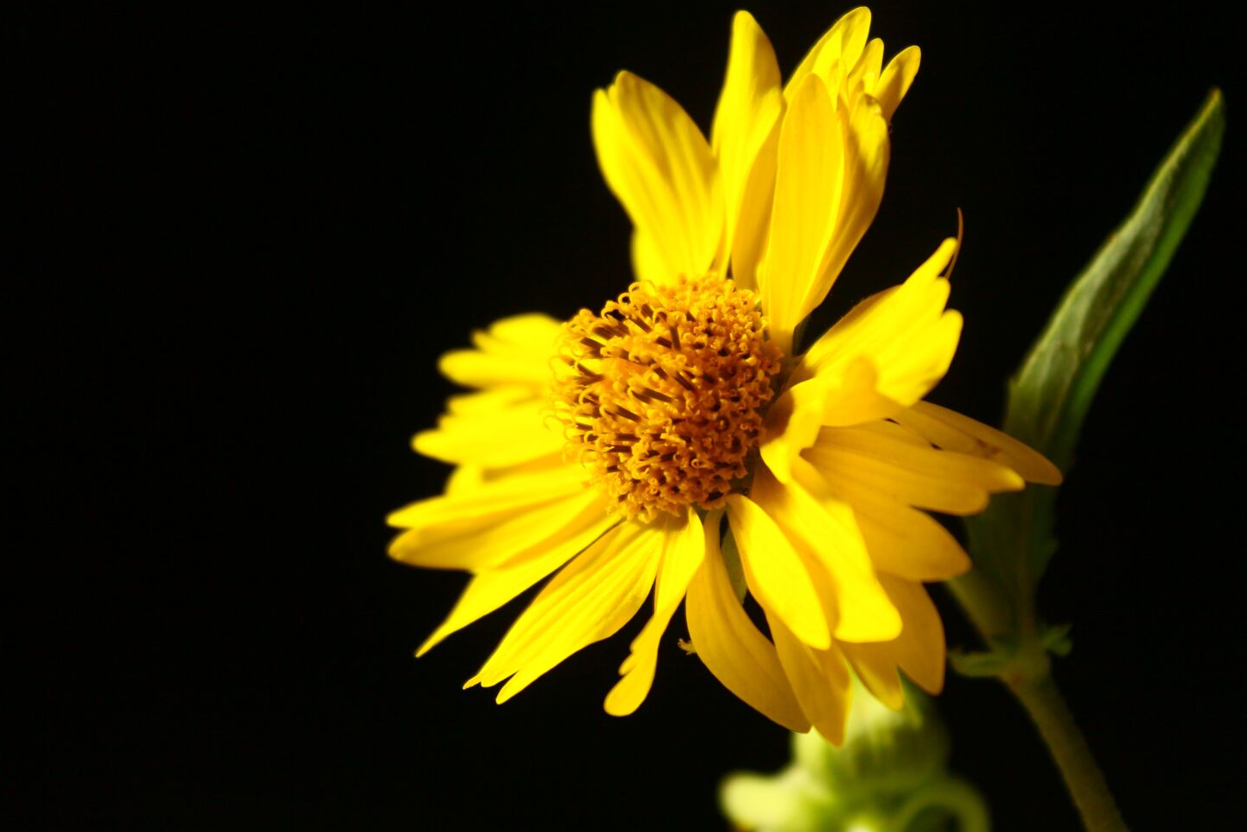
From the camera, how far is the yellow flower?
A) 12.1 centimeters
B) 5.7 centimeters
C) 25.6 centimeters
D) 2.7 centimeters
A) 12.1 centimeters
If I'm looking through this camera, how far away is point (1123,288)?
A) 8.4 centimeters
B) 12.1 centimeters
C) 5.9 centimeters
B) 12.1 centimeters
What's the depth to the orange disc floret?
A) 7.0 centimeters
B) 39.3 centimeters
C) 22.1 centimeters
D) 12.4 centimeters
D) 12.4 centimeters
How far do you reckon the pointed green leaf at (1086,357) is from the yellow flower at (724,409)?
2.3 centimeters
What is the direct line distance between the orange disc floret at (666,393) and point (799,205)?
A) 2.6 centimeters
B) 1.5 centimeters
B) 1.5 centimeters
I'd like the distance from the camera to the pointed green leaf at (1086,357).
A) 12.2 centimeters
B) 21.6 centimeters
A) 12.2 centimeters
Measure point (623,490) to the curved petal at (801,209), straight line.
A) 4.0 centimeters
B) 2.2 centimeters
B) 2.2 centimeters
